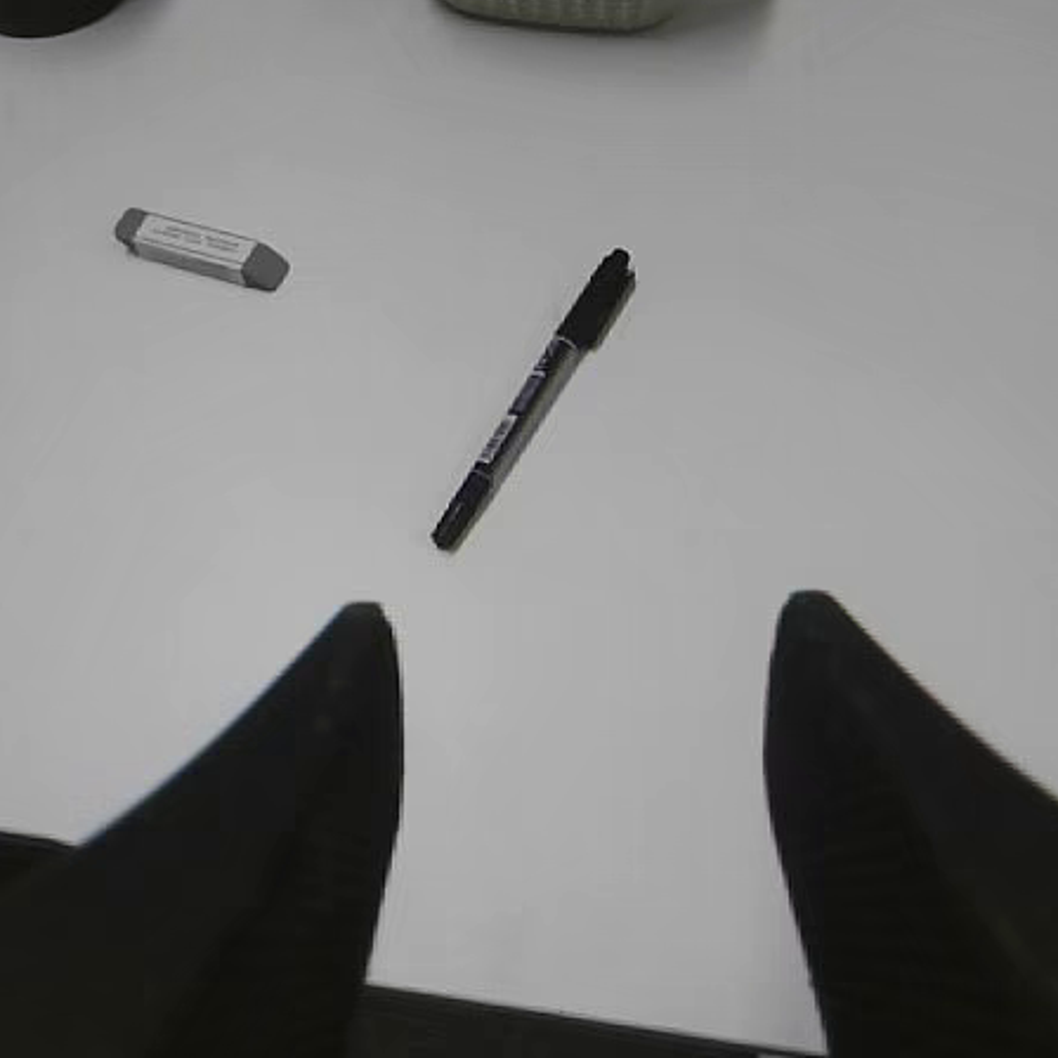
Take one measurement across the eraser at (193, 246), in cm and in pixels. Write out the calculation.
Real span ≈ 6.7 cm
Edge pixels: (116, 226), (287, 272)
Span in the image = √((287 - 116)² + (272 - 226)²) = 177 px
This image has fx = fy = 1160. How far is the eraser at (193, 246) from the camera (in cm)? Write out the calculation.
Distance = focal length · real span / span in the image = 1160 · 6.7 / 177 = 43.9 cm
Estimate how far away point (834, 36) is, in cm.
52.5
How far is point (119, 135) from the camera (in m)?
0.48
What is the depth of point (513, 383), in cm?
42.3
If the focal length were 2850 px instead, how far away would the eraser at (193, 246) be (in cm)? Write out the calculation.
Distance = focal length · real span / span in the image = 2850 · 6.7 / 177 = 107.9 cm
